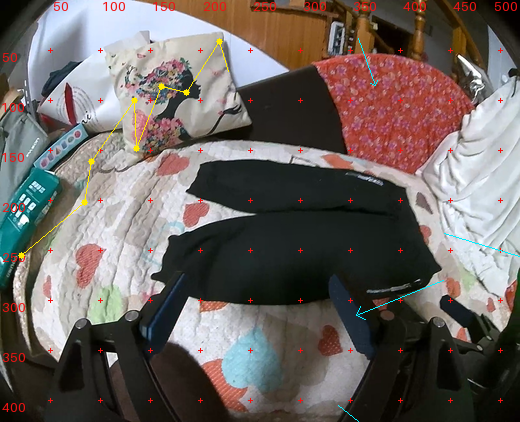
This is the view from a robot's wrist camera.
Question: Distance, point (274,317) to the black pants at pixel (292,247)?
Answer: They're about 12.0 cm apart.

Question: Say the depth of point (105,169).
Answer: Roughly 41.8 cm from the viewpoint.

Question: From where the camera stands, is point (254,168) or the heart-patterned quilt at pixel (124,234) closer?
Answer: The heart-patterned quilt at pixel (124,234), I think.

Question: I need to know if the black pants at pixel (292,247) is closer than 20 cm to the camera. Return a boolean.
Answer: false

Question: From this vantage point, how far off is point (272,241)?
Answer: The camera is 33.7 cm from point (272,241).

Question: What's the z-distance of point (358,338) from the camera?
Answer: It's 6.7 cm away.

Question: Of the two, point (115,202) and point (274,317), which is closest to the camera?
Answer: Point (274,317) is closer to the camera.

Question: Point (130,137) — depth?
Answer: Maybe 42.3 cm.

